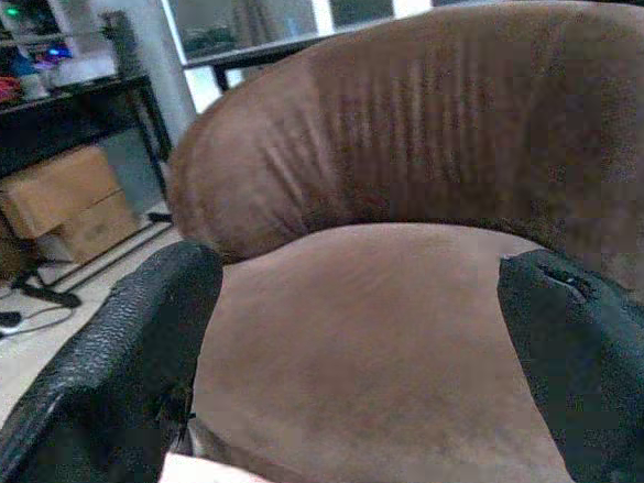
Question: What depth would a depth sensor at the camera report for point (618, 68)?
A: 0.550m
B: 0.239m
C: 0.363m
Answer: A

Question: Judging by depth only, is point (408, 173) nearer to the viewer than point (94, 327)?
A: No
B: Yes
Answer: A

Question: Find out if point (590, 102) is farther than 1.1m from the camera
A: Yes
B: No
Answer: B

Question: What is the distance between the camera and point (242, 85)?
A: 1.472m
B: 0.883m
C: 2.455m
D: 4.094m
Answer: B

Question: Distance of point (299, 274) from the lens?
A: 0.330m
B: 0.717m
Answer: B

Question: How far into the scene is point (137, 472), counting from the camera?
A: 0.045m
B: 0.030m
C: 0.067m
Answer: C

